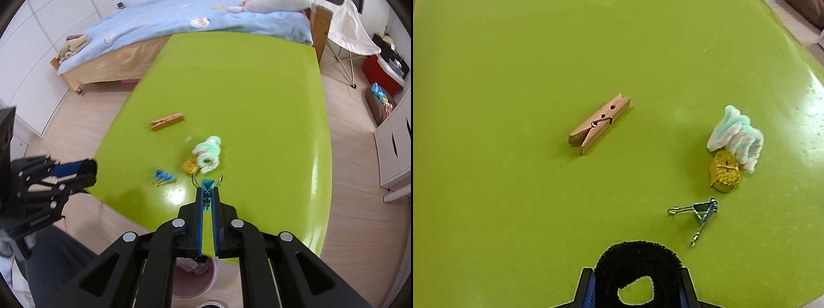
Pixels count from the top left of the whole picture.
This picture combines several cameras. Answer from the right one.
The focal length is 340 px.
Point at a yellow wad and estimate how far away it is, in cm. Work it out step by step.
Location: (724, 170)
Edge pixels: (709, 165), (740, 178)
Apparent size = sqrt((740 - 709)**2 + (178 - 165)**2) = 34 px
Actual size ~ 2.4 cm
Depth = focal length * actual size / apparent size = 340 * 2.4 / 34 = 24.0 cm
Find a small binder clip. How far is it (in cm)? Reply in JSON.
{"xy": [701, 212], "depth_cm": 23.4}
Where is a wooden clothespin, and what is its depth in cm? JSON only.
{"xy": [600, 122], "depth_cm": 24.6}
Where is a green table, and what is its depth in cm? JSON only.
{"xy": [577, 35], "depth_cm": 30.8}
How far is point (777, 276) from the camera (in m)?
0.22
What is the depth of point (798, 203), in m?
0.25
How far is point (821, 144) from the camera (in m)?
0.28
